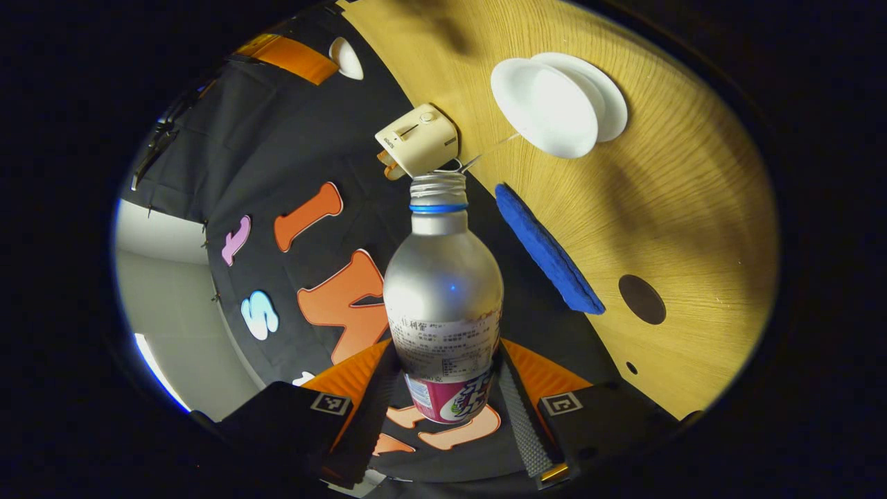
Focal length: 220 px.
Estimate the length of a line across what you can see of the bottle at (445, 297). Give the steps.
Actual span ≈ 5.0 cm
Edges: (387, 311), (502, 284)
Apparent span = √((502 - 387)² + (311 - 284)²) = 118 px
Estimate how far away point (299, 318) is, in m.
0.53
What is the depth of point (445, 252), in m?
0.09
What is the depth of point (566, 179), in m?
0.22
